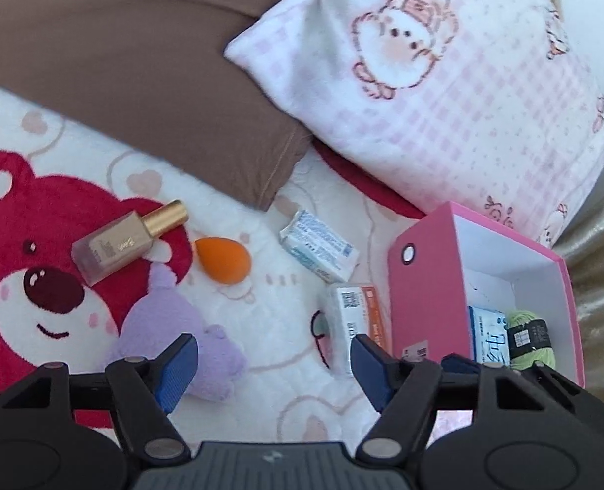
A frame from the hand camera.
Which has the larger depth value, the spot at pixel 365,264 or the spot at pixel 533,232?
The spot at pixel 533,232.
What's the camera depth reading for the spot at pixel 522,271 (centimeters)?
50.5 centimeters.
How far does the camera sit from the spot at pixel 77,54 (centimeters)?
26.8 centimeters.
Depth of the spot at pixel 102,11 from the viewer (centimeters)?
25.6 centimeters.
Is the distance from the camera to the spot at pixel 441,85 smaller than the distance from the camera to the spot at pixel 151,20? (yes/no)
No.
